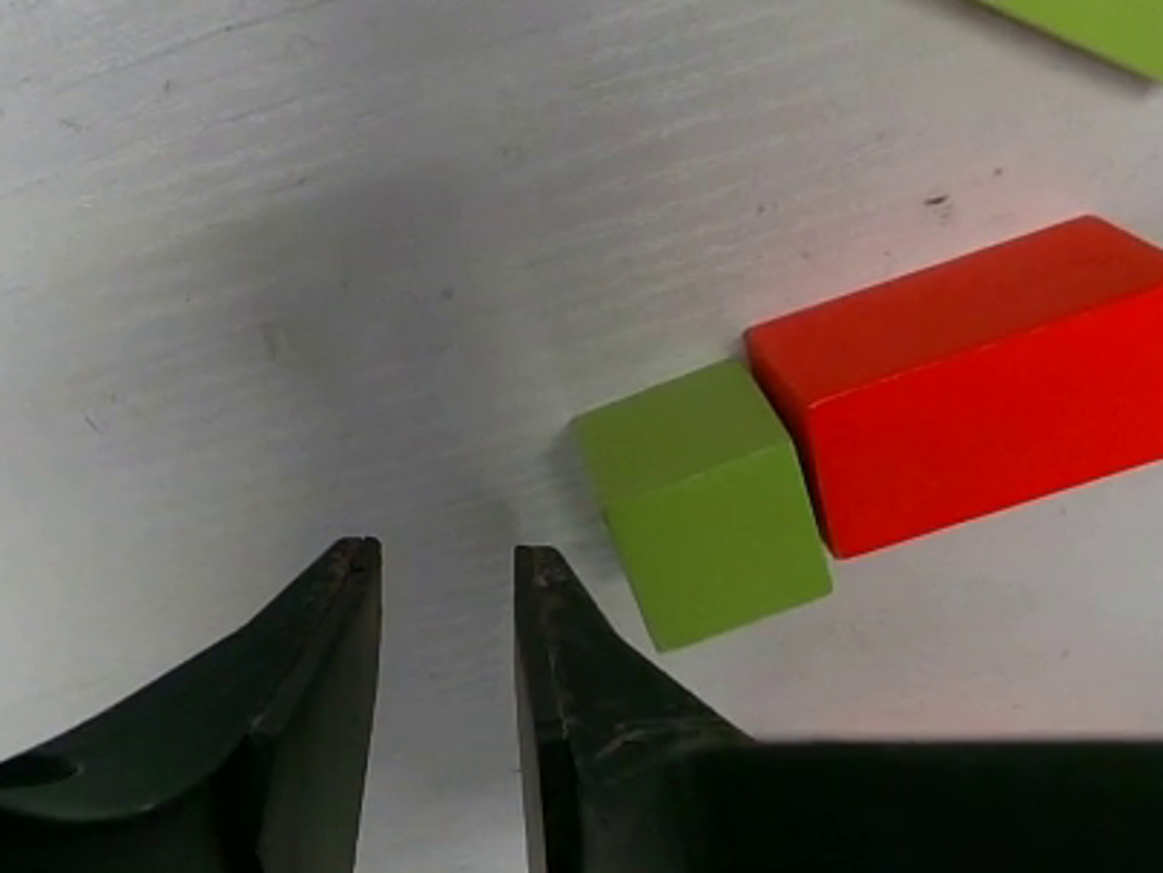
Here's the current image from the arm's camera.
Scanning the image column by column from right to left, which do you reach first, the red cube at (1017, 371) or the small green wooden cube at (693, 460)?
the red cube

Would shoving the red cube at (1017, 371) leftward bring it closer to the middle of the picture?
yes

